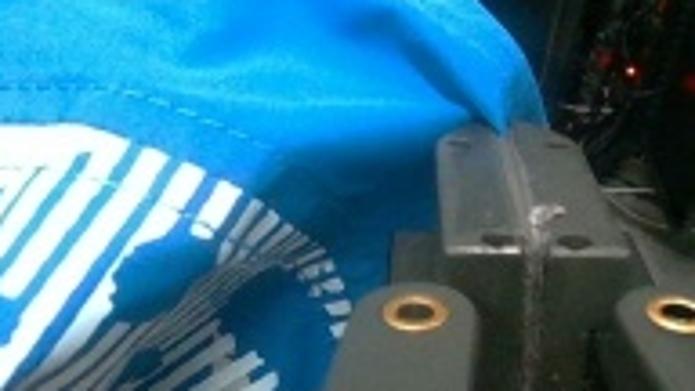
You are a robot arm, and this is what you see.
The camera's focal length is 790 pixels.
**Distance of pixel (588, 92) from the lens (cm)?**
195.0 centimeters.

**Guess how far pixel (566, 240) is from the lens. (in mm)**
81 millimeters.

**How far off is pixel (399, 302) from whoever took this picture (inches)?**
3.0 inches.

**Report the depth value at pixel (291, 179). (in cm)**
10.3 centimeters.

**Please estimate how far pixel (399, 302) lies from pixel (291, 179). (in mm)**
33 millimeters.

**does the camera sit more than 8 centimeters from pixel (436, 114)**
Yes.

